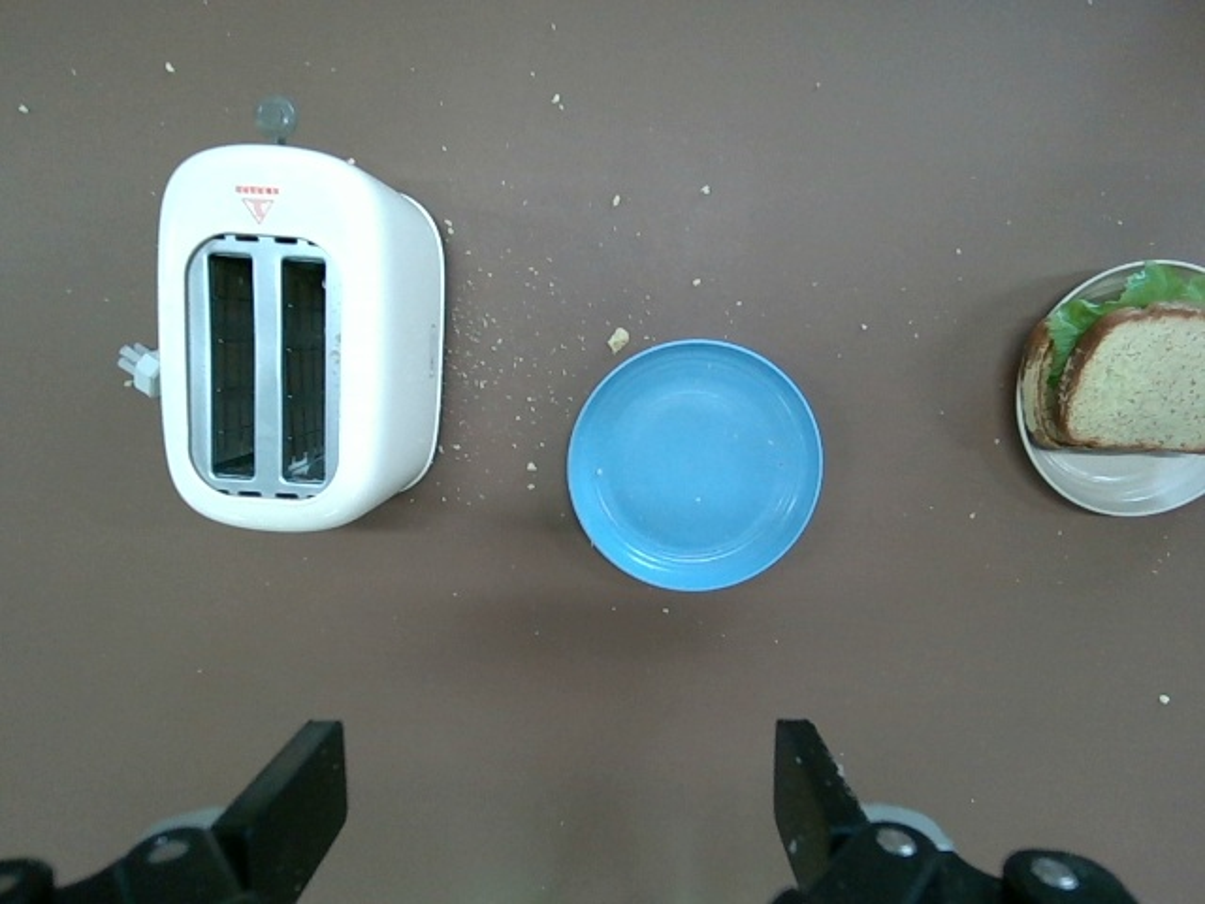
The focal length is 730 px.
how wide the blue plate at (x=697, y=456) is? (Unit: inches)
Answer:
7.7 in
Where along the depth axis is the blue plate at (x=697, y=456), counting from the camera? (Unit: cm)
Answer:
58.3 cm
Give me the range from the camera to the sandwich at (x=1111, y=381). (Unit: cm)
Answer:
50.6 cm
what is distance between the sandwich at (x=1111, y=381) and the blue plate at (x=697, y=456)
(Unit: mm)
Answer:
296 mm
